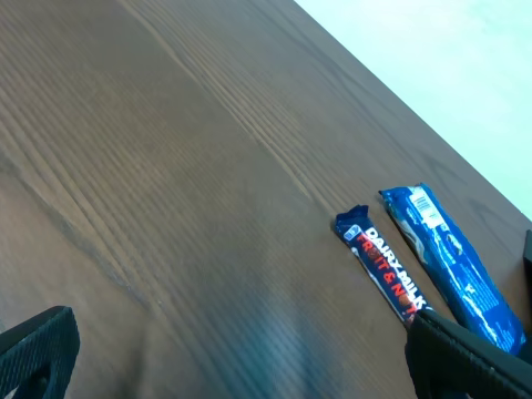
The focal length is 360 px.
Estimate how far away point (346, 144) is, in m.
0.421
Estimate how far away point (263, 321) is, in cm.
24.3
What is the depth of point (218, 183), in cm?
29.6
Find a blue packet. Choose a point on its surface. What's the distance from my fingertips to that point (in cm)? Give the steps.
Where the fingertips would meet: at (236, 327), depth: about 9.5 cm
Blue packet: at (440, 245), depth: about 33.1 cm
Forward = object depth - fingertip depth = 33.1 - 9.5 = 23.6 cm
Right of the fingertips: about 18.7 cm
Down from the fingertips: about 0.8 cm
Distance = sqrt(forward^2 + right^2 + down^2) = sqrt(23.6^2 + 18.7^2 + 0.8^2) = 30.1 cm
